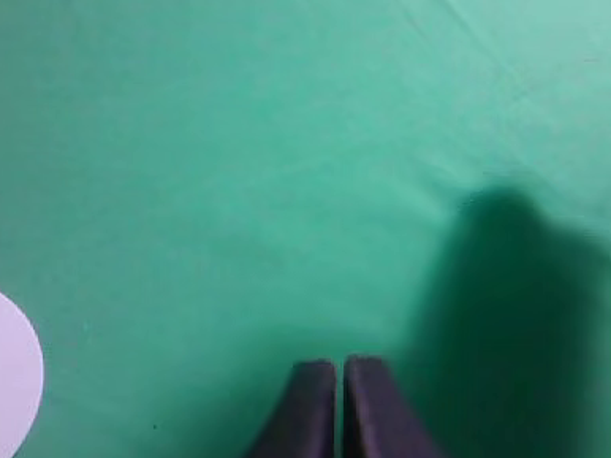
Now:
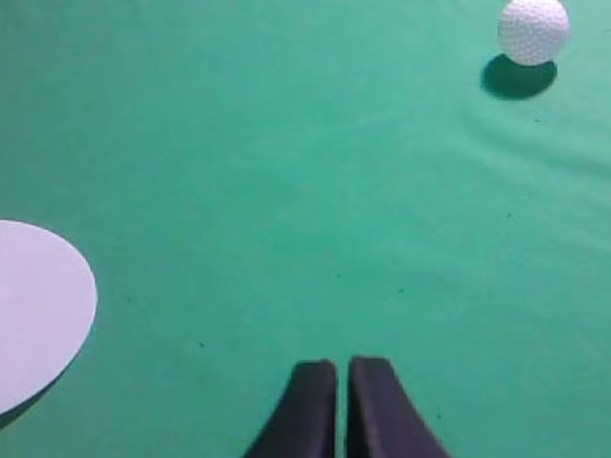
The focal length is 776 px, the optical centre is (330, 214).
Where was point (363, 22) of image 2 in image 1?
[313, 33]
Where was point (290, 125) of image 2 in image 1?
[238, 162]
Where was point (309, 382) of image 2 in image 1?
on the gripper
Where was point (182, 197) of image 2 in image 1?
[128, 246]
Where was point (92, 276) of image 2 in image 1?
[37, 342]
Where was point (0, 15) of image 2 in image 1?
out of view
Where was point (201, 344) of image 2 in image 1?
[154, 426]
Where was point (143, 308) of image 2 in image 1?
[92, 381]
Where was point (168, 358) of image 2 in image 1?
[121, 442]
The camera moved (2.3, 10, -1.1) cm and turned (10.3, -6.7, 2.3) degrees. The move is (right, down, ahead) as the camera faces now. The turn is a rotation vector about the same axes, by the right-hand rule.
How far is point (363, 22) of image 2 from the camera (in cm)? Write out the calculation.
In image 1: (313, 33)
Lens distortion: small
Corrected for the turn = (313, 33) rotated by (-10.3, 6.7, -2.3) degrees = (399, 174)
Shift in y = 174 - 22 = 152 px
Pixels from centre = 174 - 214 = -40 px
Depth = (focal length * move down - pixels from centre * move ahead) / shift = (776 * 10 - (-40) * (-1.1)) / 152 = (7760 - 44) / 152 = 7716 / 152 = 50.8 cm
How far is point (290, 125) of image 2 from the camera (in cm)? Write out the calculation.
In image 1: (238, 162)
Lens distortion: small
Corrected for the turn = (238, 162) rotated by (-10.3, 6.7, -2.3) degrees = (330, 304)
Shift in y = 304 - 125 = 179 px
Pixels from centre = 304 - 214 = 90 px
Depth = (focal length * move down - pixels from centre * move ahead) / shift = (776 * 10 - 90 * (-1.1)) / 179 = (7760 - (-99)) / 179 = 7859 / 179 = 43.9 cm
